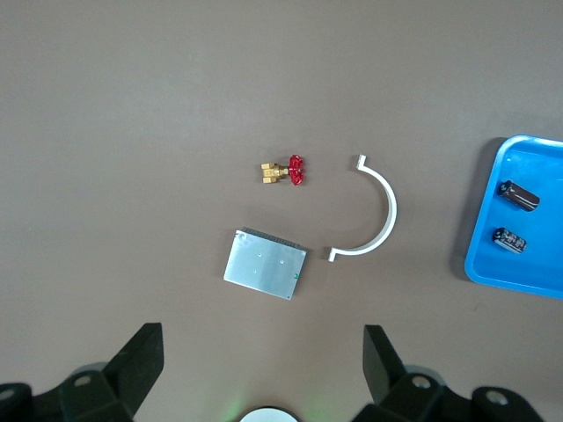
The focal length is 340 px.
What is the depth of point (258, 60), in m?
0.589
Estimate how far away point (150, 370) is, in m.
0.139
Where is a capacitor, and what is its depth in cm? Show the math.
Position in the image: (509, 240)
Edges: (494, 232), (523, 249)
Size in the image = √((523 - 494)² + (249 - 232)²) = 34 px
True size ≈ 5.6 cm
Distance from the camera = focal length × true size / size in the image = 340 × 5.6 / 34 = 56.0 cm
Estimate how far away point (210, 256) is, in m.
0.660
